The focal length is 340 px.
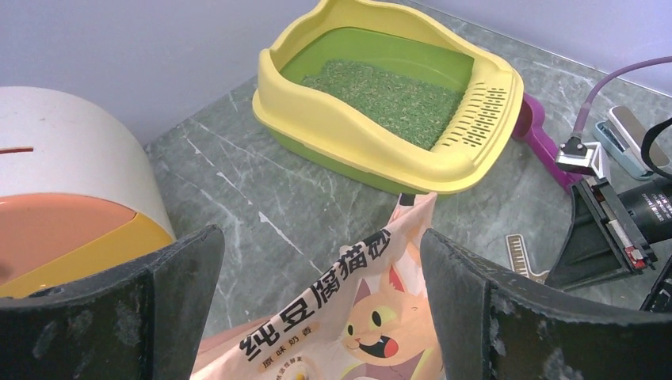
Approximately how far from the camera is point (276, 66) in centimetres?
53.1

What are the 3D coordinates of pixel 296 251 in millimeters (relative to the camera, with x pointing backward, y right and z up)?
(-469, -52, -81)

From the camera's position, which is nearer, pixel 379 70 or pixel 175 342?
pixel 175 342

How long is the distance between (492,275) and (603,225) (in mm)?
338

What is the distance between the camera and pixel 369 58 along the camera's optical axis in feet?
2.104

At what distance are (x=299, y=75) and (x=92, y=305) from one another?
59.4 centimetres

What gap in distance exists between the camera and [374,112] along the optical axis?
1.823 feet

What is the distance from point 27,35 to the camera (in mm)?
426

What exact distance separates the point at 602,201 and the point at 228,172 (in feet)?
1.639

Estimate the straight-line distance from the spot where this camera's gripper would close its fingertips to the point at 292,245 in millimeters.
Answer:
334

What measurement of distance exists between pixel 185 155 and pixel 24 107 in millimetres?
274

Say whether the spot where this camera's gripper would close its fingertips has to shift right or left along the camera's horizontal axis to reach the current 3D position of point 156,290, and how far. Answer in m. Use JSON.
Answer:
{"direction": "left", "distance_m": 0.043}

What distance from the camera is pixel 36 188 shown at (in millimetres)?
257

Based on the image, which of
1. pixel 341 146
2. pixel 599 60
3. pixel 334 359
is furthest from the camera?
pixel 599 60

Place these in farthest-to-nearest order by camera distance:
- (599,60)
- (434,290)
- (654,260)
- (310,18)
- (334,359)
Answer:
(599,60) → (310,18) → (654,260) → (334,359) → (434,290)

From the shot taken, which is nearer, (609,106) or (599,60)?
(609,106)

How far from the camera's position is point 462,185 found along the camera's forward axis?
1.326 ft

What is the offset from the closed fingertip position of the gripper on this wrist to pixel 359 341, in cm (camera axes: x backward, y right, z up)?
(-14.5, 2.7, -11.2)

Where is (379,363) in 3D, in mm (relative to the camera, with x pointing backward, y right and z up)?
(-294, 39, -148)

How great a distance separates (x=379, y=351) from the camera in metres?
0.294

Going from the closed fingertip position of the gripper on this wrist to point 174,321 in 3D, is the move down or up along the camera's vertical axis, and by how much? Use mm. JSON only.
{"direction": "down", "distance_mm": 23}

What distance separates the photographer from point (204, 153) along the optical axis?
591mm

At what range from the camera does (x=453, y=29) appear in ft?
2.371

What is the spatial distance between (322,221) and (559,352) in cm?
43.8

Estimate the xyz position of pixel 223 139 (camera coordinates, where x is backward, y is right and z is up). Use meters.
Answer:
(-0.606, -0.199, 0.093)

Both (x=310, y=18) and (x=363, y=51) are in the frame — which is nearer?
(x=310, y=18)

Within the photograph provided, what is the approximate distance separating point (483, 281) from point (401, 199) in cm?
28.3
